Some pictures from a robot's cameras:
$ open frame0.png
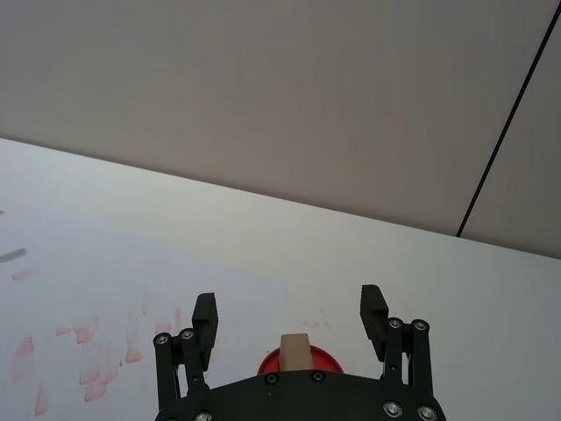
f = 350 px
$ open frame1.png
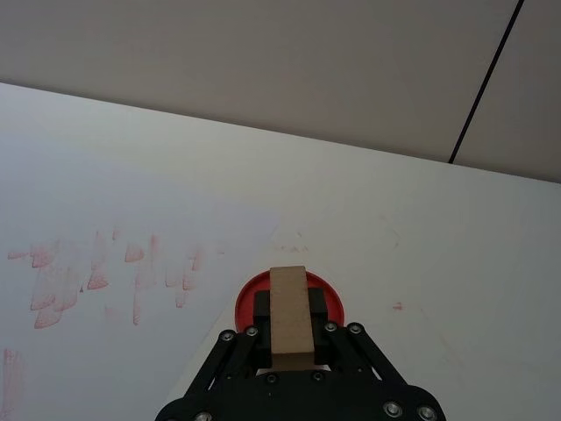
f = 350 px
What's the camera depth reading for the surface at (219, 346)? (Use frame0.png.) Close to 26.3 cm.
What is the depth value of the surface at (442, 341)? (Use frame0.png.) That's 28.7 cm.
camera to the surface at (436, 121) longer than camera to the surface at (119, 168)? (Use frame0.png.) nope
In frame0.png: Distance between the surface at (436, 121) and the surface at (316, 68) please I get 14.5 cm.
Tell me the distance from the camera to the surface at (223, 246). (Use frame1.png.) Estimated at 24.4 cm.
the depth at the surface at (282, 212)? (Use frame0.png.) Looks like 40.4 cm.
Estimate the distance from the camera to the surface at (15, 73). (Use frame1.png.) Estimated at 43.9 cm.
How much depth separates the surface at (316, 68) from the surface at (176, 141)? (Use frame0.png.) 8.3 cm farther.
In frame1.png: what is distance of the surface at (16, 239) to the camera 23.4 cm, roughly.
